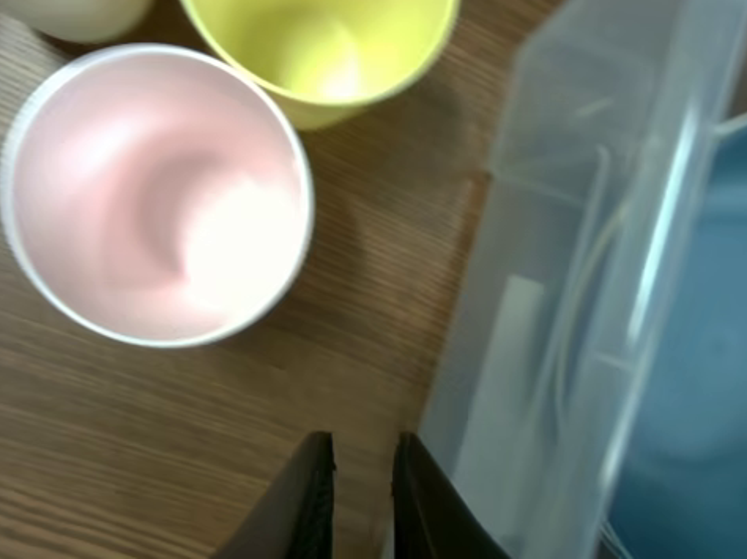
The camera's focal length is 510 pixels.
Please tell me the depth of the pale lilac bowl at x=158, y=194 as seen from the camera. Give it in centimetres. The pale lilac bowl at x=158, y=194 sits about 20.4 cm away.
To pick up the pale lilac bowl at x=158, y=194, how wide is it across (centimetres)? Approximately 8.2 cm.
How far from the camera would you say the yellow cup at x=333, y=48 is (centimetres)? It's about 21.9 cm away.
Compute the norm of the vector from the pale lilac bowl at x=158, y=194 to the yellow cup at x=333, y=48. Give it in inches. Roughly 3.8 in.
